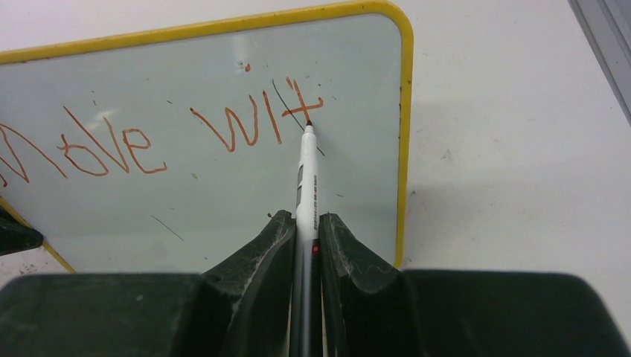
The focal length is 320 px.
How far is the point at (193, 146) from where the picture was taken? 199 mm.
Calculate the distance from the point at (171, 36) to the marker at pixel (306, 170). 96 mm.
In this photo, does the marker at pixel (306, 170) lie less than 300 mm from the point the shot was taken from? Yes.
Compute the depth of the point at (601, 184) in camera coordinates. 300 mm.
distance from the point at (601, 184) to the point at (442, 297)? 373 mm.
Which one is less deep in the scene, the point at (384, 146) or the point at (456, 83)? The point at (384, 146).
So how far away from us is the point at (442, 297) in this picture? 31 mm.
